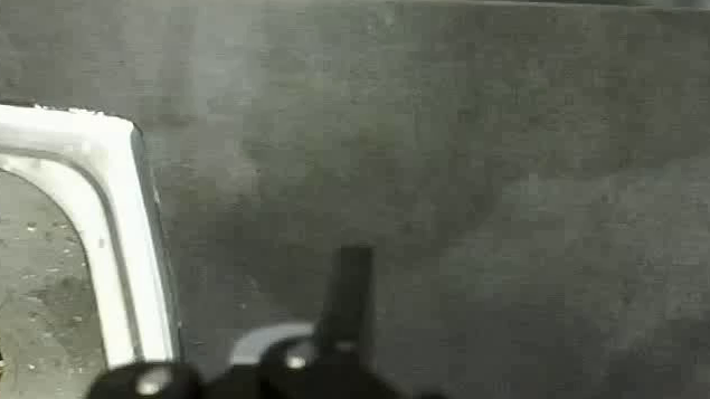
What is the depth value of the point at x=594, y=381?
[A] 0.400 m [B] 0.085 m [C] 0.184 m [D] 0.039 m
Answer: A
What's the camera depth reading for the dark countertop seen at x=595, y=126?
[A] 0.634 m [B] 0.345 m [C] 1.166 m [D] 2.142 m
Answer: B
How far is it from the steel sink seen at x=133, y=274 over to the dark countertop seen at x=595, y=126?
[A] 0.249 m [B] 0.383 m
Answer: A
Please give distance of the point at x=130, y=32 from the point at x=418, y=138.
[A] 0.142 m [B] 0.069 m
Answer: A
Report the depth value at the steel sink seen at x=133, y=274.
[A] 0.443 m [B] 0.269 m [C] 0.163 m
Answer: A
